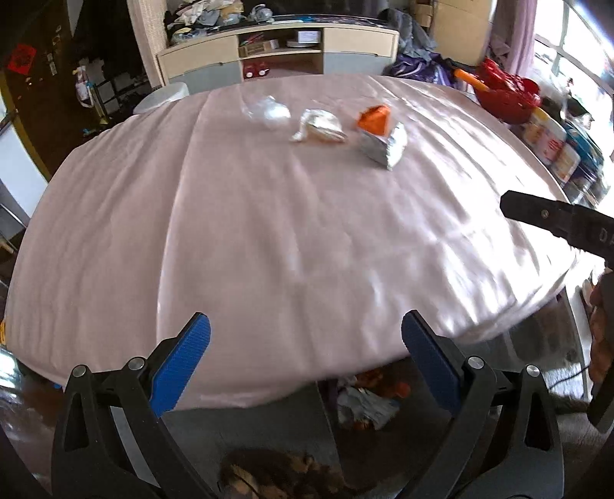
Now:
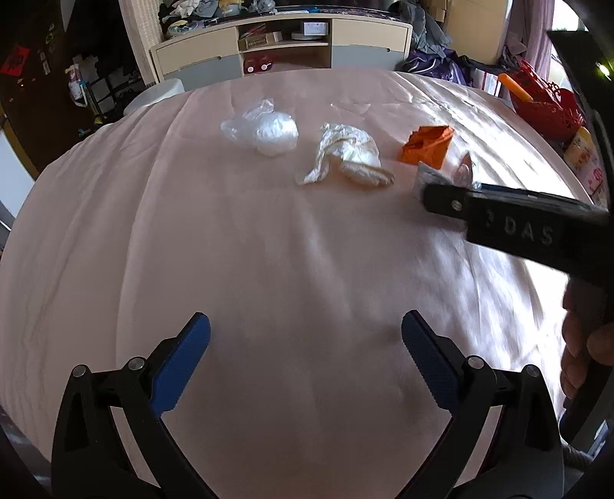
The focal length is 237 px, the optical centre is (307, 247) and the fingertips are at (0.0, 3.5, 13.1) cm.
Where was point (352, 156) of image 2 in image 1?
[321, 124]
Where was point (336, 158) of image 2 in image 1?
[311, 125]
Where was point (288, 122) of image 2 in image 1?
[284, 109]
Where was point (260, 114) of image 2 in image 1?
[266, 103]
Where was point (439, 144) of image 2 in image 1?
[379, 118]
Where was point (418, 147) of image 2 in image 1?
[365, 121]
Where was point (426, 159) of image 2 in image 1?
[373, 128]
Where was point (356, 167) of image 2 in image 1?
[324, 131]
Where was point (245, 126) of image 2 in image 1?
[257, 110]
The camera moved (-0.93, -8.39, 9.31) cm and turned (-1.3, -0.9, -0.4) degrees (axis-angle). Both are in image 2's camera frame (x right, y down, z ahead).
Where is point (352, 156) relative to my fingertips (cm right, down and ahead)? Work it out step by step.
In image 1: (321, 124)
Lens distortion: too large to triangulate
Estimated depth: about 14.6 cm
Right of the camera: about 3.0 cm
Down from the camera: about -6.0 cm
From the fingertips = (right, down, depth) - fingertips = (3.0, -6.0, 14.6) - (0.0, 3.5, 13.1) = (3.0, -9.5, 1.5) cm
Would the fingertips close on that exact spot? no
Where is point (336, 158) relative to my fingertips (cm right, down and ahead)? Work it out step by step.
In image 1: (311, 125)
Lens distortion: too large to triangulate
Estimated depth: about 14.5 cm
Right of the camera: about 1.9 cm
Down from the camera: about -5.7 cm
From the fingertips = (right, down, depth) - fingertips = (1.9, -5.7, 14.5) - (0.0, 3.5, 13.1) = (1.9, -9.2, 1.4) cm
Would the fingertips close on that exact spot? no
